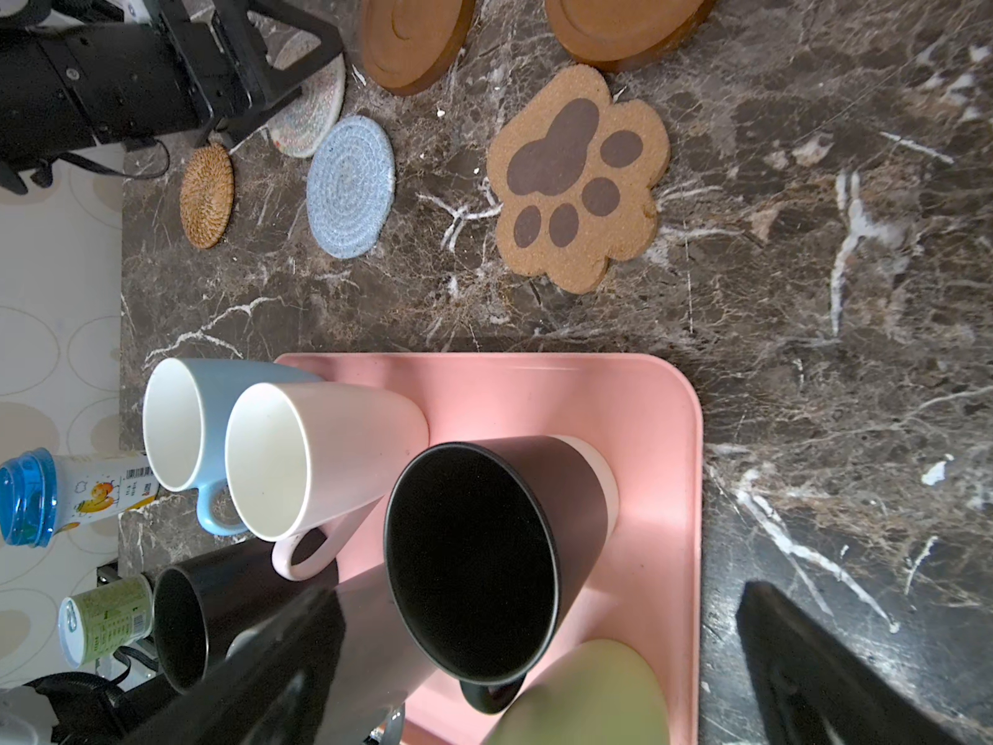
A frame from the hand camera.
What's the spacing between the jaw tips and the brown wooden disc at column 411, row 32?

Looks like 37.3 centimetres.

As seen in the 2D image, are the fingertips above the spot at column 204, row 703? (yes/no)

Yes.

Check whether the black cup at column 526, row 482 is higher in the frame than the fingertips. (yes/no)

Yes.

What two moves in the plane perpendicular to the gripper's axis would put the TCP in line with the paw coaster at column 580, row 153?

The gripper should go 2.7 centimetres right and 8.3 centimetres up.

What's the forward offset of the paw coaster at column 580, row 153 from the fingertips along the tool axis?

21.5 centimetres ahead.

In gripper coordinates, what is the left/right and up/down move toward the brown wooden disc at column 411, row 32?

Move 9.3 centimetres left and 15.8 centimetres up.

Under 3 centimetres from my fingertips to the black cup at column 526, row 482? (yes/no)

No.

